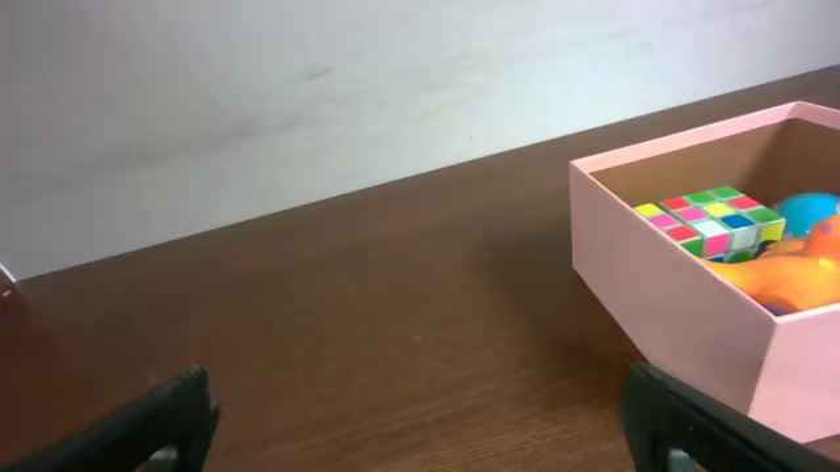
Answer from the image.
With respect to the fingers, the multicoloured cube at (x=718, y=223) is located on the right.
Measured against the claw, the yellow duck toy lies right.
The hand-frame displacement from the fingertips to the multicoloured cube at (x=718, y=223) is 208 millimetres to the right, 49 millimetres down and 199 millimetres forward.
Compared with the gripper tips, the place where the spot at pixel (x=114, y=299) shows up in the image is higher.
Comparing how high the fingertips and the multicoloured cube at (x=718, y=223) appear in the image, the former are lower.
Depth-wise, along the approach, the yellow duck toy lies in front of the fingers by 102 millimetres.
